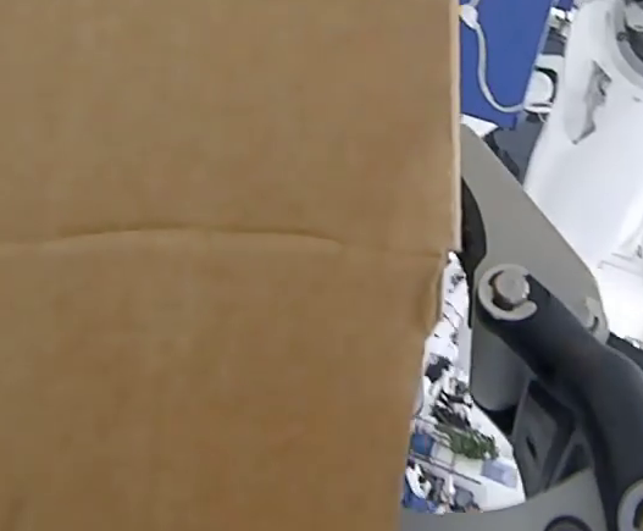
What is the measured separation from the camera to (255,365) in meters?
0.061

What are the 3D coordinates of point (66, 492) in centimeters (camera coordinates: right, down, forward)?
(-2.3, 2.1, 6.4)

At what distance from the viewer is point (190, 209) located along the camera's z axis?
2.49 inches

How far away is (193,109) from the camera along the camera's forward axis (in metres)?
0.065

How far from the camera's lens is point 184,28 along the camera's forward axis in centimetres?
6.6

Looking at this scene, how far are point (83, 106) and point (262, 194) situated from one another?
0.88 inches

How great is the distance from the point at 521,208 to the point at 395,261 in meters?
0.048

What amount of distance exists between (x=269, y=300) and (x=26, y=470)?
2.7cm

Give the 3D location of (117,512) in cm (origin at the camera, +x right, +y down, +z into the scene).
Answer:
(-1.8, 2.2, 6.3)

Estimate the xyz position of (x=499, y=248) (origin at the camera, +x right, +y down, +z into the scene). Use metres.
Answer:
(0.029, -0.002, 0.094)

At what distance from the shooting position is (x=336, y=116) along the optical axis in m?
0.062

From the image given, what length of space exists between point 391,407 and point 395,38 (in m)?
0.039

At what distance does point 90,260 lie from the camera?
6.4 centimetres

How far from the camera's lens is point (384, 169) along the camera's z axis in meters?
0.061

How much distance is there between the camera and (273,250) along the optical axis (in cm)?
6.1

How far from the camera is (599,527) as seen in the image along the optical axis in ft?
0.206
